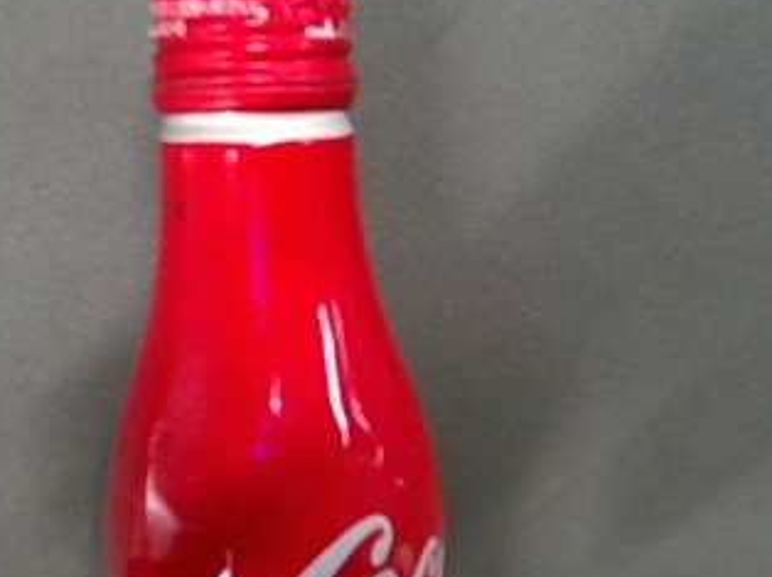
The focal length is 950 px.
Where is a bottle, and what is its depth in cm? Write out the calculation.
Location: (276, 529)
Endpoints: (119, 437), (426, 437)
Apparent size = 426 - 119 = 307 px
Physical size ≈ 4.3 cm
Distance = focal length · physical size / apparent size = 950 · 4.3 / 307 = 13.3 cm
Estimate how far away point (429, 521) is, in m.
0.13
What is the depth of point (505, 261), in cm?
16.4
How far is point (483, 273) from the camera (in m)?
0.16
